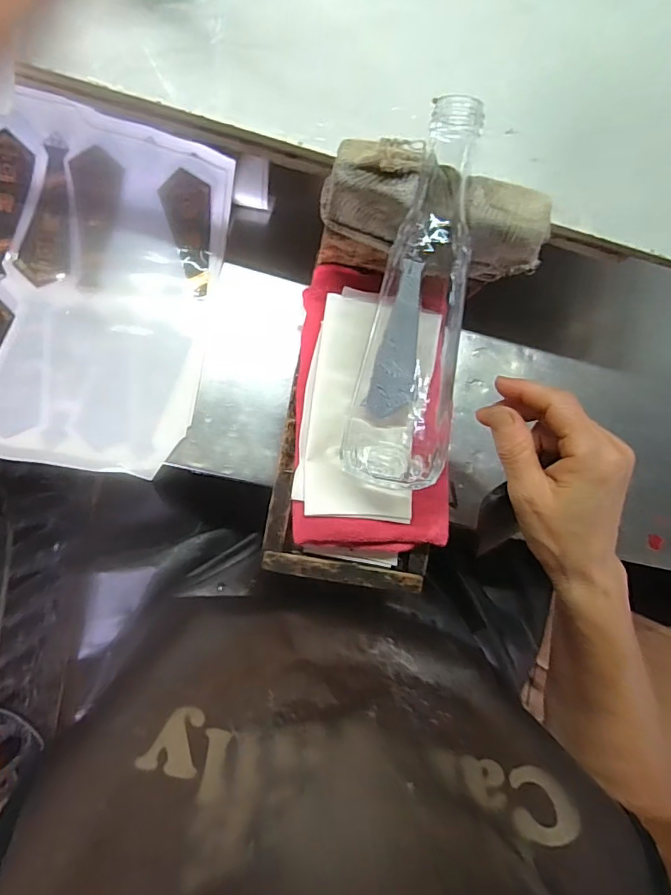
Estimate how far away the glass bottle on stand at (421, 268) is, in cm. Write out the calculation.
Edge pixels: (443, 96), (389, 487)
Real size: about 24.4 cm
Size in the image = sqrt((443 - 389)^2 + (487 - 96)^2) = 395 px
Focal length: about 510 px
Distance = focal length * real size / size in the image = 510 * 24.4 / 395 = 31.5 cm
